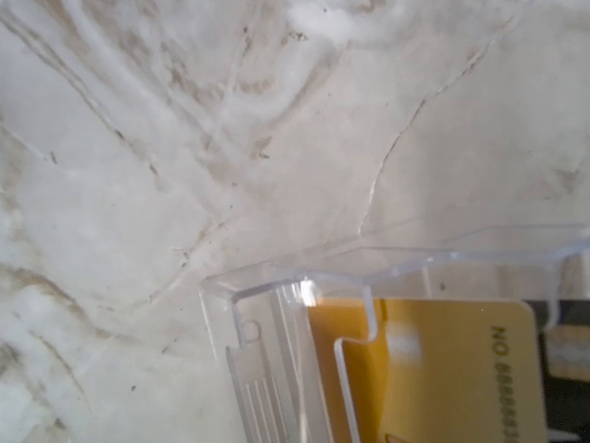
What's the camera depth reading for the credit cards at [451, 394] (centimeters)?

about 8.0 centimeters

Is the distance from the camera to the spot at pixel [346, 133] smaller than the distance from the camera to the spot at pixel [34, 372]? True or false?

false

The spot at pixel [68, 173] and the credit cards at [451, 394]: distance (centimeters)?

about 11.1 centimeters

